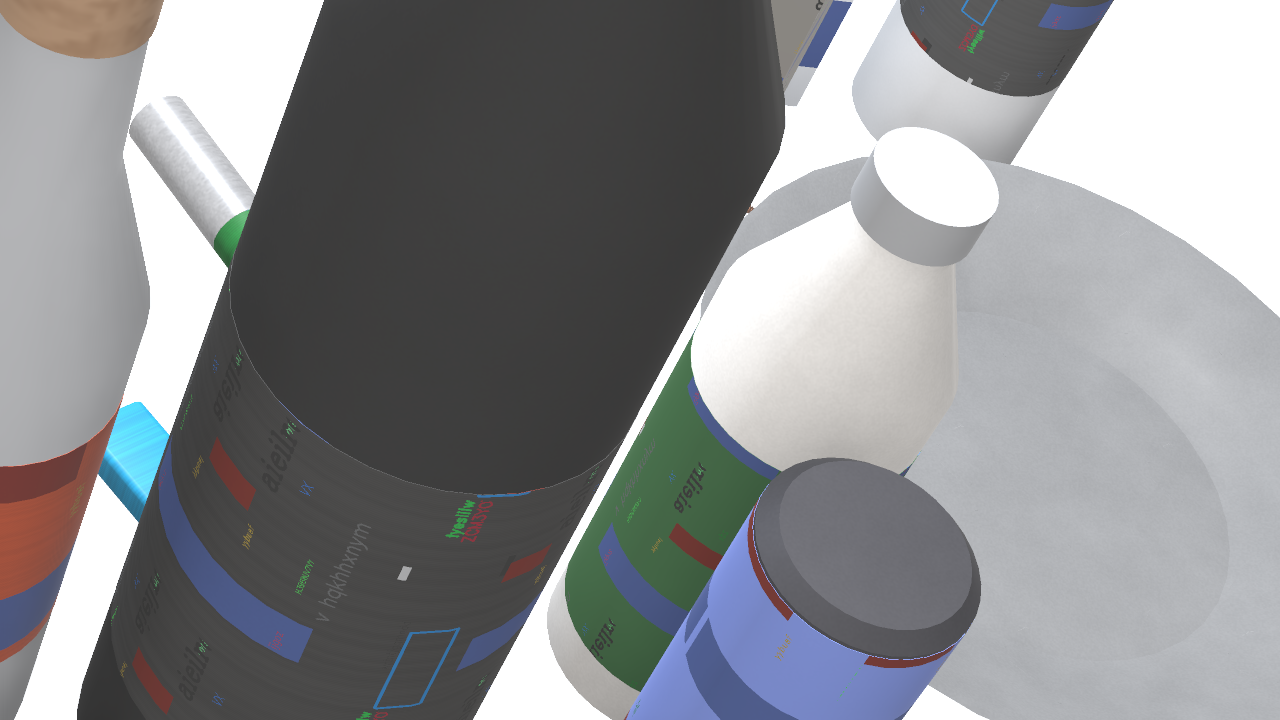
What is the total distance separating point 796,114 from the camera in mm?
892

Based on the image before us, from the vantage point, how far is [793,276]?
0.617m

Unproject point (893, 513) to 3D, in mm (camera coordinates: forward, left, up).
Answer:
(596, -55, -33)

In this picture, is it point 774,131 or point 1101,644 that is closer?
point 774,131

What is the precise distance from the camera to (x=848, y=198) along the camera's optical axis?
841mm

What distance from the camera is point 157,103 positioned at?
2.519 feet

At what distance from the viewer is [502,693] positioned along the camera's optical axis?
698 mm

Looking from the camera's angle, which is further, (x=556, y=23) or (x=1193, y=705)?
(x=1193, y=705)

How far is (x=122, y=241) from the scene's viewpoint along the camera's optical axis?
0.530 meters

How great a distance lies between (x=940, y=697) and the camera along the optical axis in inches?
29.46

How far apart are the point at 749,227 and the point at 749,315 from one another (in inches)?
7.49

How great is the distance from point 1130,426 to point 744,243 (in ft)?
0.449

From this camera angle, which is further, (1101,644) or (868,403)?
(1101,644)

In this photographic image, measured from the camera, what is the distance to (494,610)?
0.570 metres

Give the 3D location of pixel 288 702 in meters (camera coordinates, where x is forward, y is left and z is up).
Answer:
(0.580, 0.074, -0.073)

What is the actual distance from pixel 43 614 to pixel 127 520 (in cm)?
8.7

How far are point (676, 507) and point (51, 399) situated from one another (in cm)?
17.4

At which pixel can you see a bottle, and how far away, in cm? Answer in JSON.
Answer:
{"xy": [777, 398], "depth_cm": 61.8}
